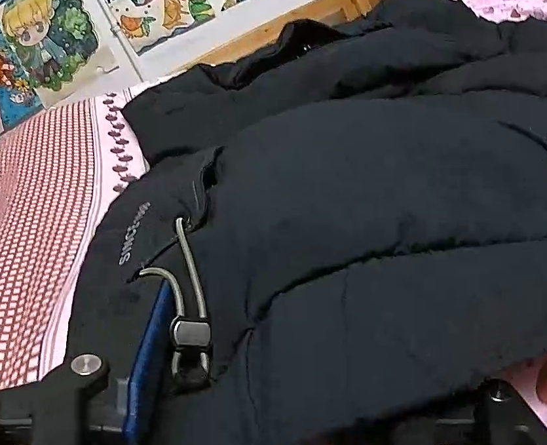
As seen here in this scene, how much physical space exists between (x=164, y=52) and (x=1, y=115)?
0.525 meters

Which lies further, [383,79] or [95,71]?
[95,71]

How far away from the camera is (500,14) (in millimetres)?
426

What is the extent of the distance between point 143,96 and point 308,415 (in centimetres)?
53.9

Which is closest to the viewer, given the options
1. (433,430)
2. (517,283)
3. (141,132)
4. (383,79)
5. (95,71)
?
(433,430)

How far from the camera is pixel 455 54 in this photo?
14.13 inches

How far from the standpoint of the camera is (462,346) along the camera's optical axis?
0.079 meters

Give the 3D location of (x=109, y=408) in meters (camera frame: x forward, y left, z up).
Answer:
(0.066, 0.030, -0.036)

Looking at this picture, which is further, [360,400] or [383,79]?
[383,79]

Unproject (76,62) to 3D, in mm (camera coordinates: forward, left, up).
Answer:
(969, 548, 443)

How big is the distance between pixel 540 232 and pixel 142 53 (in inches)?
44.48

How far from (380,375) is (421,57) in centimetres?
36.2

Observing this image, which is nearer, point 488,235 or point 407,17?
point 488,235

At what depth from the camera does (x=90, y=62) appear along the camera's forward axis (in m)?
0.983

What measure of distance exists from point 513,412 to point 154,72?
1.165 meters

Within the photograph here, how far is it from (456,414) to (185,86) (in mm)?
535

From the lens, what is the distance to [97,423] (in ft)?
0.205

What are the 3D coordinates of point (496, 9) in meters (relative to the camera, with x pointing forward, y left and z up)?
(0.436, -0.317, 0.280)

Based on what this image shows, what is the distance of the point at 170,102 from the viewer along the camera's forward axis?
1.608ft

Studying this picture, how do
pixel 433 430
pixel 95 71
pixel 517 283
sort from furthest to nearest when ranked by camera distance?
1. pixel 95 71
2. pixel 517 283
3. pixel 433 430

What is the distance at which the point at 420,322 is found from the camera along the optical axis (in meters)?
0.087

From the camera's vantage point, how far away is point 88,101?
589 mm

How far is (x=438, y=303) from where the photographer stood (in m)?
0.091
